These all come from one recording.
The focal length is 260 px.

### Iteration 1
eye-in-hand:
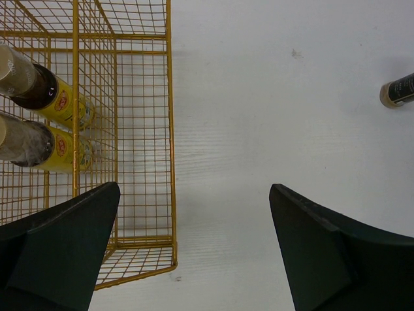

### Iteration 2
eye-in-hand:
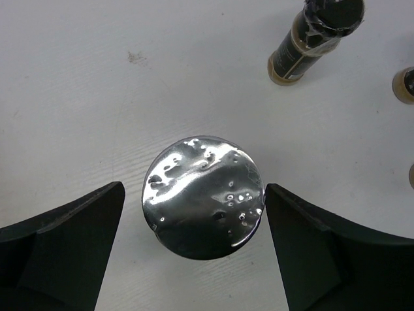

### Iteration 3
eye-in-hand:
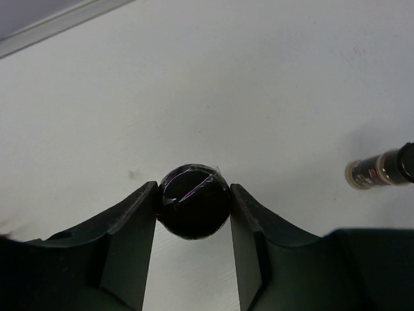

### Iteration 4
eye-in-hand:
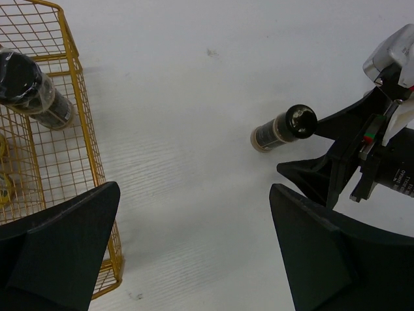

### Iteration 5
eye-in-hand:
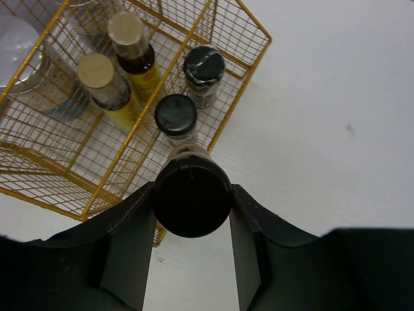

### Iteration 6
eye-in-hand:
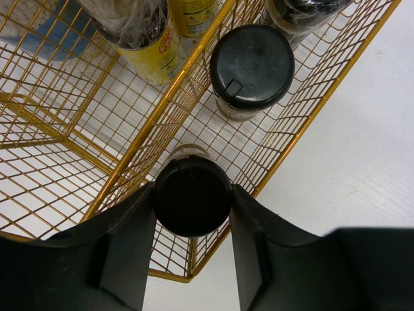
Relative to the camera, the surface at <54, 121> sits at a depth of 10.0 inches.
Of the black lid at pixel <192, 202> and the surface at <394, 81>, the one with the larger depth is the surface at <394, 81>.
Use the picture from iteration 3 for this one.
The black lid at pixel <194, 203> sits 5.3 inches from the camera.
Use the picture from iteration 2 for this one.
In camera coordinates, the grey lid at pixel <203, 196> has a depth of 4.4 inches.
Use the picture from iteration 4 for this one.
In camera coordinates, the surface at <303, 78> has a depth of 17.0 inches.
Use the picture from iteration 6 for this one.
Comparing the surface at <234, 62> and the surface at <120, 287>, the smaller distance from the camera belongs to the surface at <120, 287>.
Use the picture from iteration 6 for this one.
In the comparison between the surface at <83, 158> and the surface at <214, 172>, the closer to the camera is the surface at <214, 172>.
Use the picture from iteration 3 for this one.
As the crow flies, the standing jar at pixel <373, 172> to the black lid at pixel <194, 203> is 9.7 inches.
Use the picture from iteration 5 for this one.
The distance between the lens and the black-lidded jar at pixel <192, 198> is 5.0 inches.
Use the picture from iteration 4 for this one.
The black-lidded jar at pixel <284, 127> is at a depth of 11.5 inches.
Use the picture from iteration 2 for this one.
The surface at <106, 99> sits 10.3 inches from the camera.
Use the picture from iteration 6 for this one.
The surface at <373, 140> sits 10.6 inches from the camera.
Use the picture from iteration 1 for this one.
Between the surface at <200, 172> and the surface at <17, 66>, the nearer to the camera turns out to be the surface at <17, 66>.
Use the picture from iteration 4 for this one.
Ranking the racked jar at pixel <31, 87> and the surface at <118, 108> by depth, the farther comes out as the surface at <118, 108>.
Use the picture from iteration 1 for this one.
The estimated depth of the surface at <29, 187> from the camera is 12.4 inches.
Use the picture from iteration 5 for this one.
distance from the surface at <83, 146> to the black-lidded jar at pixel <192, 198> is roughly 11.6 inches
